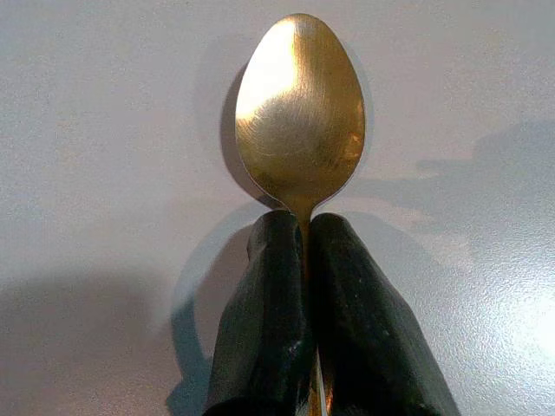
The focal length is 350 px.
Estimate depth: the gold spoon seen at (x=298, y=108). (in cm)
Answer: 10.6 cm
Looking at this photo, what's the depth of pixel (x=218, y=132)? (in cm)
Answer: 11.1 cm
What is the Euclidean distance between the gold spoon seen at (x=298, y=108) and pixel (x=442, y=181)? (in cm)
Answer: 5.0 cm
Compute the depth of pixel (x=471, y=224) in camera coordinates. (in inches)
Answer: 4.1 in
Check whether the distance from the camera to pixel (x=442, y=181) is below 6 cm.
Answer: no
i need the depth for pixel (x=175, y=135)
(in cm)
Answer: 11.2 cm
